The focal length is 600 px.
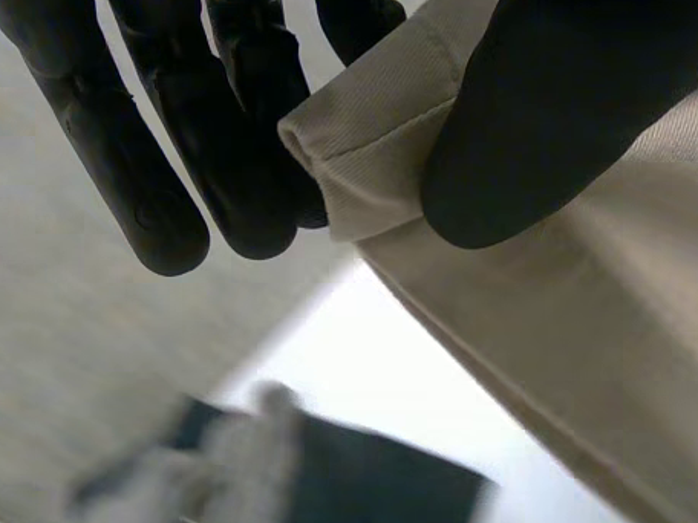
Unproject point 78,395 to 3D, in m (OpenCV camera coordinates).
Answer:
(-0.303, 0.150, 0.661)

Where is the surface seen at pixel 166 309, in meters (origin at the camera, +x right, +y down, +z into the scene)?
(-0.211, 0.056, 0.687)

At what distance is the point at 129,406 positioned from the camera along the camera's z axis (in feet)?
2.256

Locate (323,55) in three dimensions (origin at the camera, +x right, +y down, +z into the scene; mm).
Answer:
(-32, -260, 756)

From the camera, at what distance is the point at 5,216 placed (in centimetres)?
59.8

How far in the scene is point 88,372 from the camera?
0.661 metres

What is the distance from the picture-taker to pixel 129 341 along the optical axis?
67.5cm

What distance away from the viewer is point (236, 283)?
0.717 meters

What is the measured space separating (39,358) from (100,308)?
3.25 inches

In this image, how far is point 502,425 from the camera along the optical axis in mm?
386

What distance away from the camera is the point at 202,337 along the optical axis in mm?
711

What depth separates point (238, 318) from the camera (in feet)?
2.374

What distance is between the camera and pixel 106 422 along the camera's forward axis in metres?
0.679
